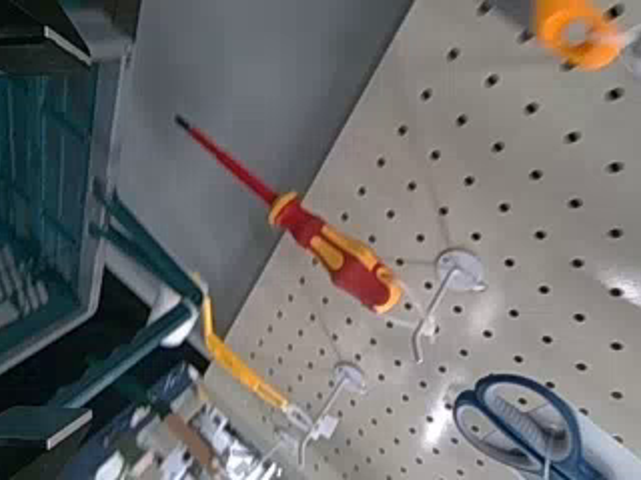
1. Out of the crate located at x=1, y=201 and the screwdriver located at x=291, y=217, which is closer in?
the screwdriver
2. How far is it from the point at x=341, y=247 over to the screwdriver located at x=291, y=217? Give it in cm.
3.9 centimetres
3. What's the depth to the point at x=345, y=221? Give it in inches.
14.3 inches
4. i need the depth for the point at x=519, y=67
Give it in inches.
10.1 inches
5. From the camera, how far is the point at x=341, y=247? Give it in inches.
10.8 inches
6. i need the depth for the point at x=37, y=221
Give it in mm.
407 millimetres
